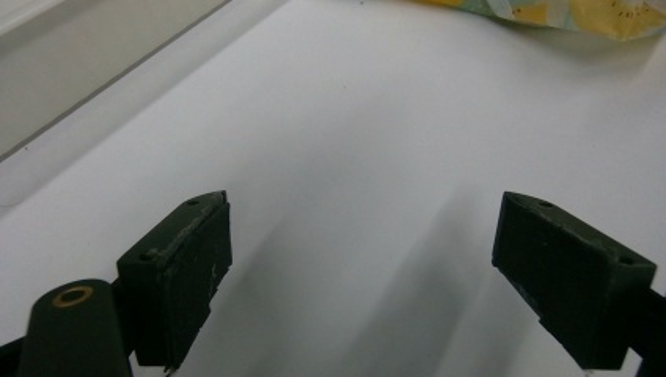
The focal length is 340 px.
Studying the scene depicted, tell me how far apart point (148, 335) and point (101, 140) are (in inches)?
3.93

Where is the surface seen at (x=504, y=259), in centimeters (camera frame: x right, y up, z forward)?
(4.5, -1.9, 8.7)

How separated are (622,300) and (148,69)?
0.569ft

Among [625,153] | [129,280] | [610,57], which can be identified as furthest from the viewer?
[610,57]

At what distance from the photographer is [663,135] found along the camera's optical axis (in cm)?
14.0

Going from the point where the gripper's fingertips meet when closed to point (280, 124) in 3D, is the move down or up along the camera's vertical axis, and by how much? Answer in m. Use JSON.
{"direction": "up", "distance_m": 0.032}

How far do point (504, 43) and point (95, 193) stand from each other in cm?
18.6

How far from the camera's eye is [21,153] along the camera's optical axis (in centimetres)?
12.8

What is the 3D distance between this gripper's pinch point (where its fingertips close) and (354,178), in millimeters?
19

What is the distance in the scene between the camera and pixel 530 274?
0.080m

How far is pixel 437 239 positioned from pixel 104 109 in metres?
0.140

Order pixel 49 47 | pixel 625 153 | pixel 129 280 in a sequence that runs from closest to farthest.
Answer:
pixel 129 280 < pixel 49 47 < pixel 625 153

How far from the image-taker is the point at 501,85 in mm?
149

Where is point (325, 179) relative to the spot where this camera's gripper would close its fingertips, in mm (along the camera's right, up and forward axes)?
(-13, 10, 15)

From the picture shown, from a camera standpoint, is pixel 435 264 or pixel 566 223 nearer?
pixel 566 223

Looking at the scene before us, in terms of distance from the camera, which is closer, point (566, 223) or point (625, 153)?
point (566, 223)

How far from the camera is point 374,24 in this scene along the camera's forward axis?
0.162 meters

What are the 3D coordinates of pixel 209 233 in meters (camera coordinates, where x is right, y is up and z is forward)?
(-0.028, -0.010, 0.078)

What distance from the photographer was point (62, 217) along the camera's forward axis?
119 millimetres

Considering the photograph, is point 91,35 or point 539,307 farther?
point 91,35

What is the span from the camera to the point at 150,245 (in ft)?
0.214

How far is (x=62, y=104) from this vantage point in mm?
130

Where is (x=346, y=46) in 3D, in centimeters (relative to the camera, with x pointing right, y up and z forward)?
(0.7, 6.5, 15.6)

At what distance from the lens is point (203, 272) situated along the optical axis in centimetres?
7.6

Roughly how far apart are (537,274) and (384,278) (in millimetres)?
48

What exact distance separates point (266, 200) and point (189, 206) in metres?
0.044

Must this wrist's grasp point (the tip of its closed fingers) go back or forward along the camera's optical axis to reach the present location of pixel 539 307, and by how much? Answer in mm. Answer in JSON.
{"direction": "back", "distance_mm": 35}
